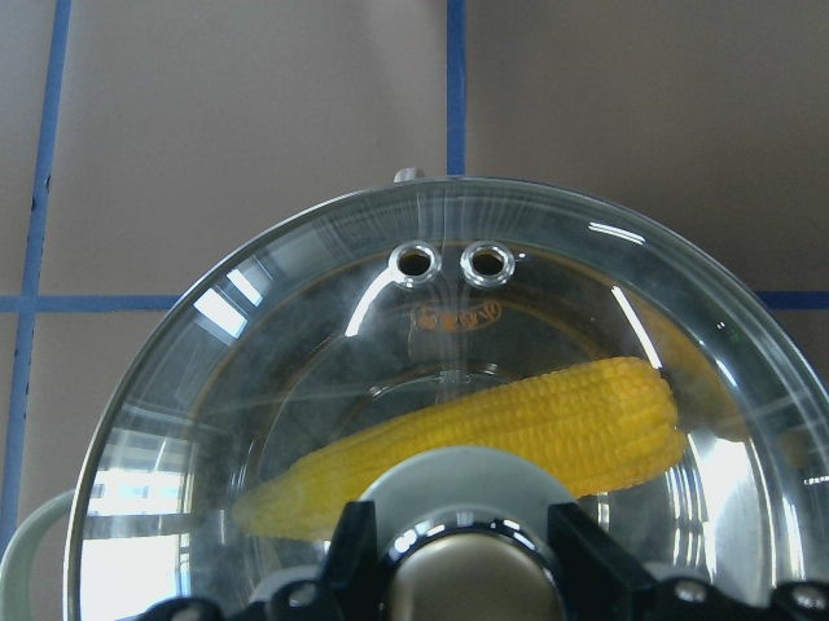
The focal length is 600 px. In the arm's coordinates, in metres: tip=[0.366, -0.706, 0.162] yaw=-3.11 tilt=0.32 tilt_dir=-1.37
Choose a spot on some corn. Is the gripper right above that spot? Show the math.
Corn: pixel (593, 423)
Spot straight below the gripper: (463, 531)
Error right in the image ≈ 0.049 m
Error up in the image ≈ 0.028 m
Image right, in the arm's axes = (cos(yaw), sin(yaw)) = (cos(-3.11), sin(-3.11)) = (-1.000, -0.032)
Image up, in the arm's axes = (-sin(yaw), cos(yaw)) = (0.032, -1.000)
Move = error right * image right + error up * image up = 0.049 * (-1.000, -0.032) + 0.028 * (0.032, -1.000) = (-0.048, -0.030) m
Target = tip + move = (0.366, -0.706) + (-0.048, -0.030) = (0.318, -0.736) m
Distance to move = sqrt((-0.048)^2 + (-0.030)^2) = 0.057 m
Lined up (within 0.02 m)? 0.057 >= 0.02, so no
